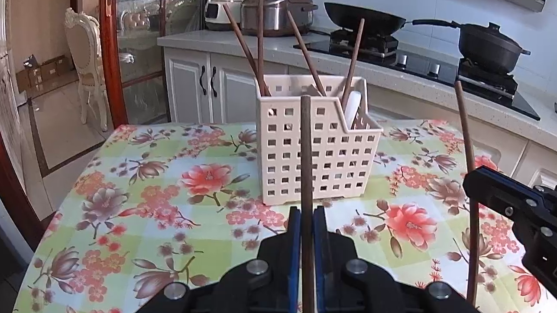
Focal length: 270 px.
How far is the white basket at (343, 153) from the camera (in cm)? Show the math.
Physical size ≈ 14.7 cm
Edge pixels: (257, 140), (380, 136)
Apparent size = √((380 − 257)² + (140 − 136)²) = 123 px
Distance from the camera = focal length × physical size / apparent size = 270 × 14.7 / 123 = 32.3 cm
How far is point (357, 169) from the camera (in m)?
0.34
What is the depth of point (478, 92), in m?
0.62
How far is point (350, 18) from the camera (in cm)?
83.0
